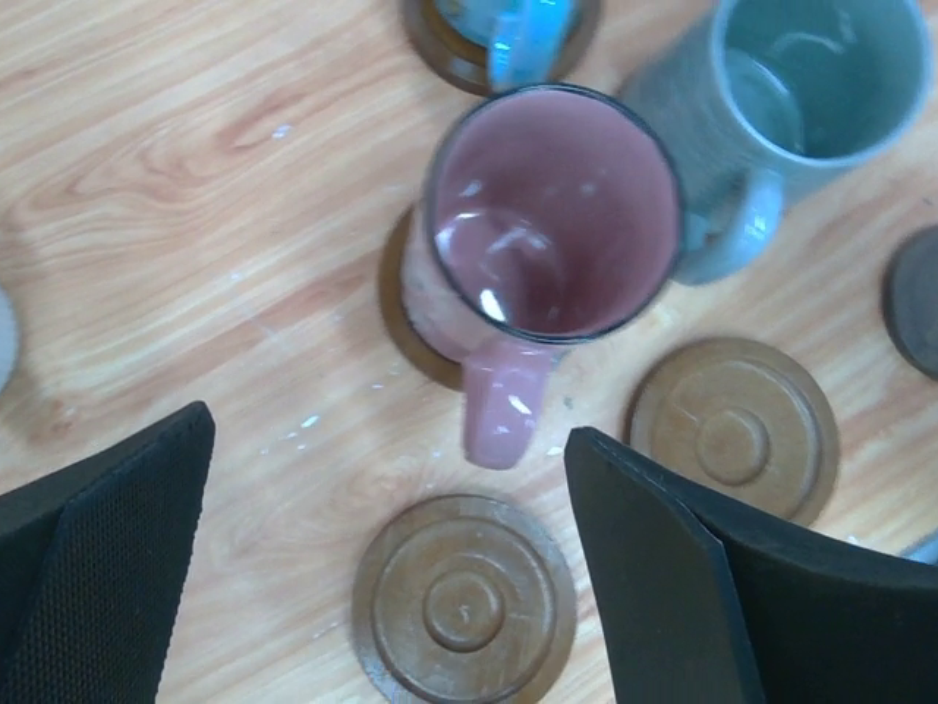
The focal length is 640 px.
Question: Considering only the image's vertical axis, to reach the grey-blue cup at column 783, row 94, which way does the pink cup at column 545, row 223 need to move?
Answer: up

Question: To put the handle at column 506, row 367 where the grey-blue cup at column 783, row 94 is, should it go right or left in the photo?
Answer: right

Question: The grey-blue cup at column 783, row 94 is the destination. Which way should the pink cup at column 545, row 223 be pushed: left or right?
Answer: right

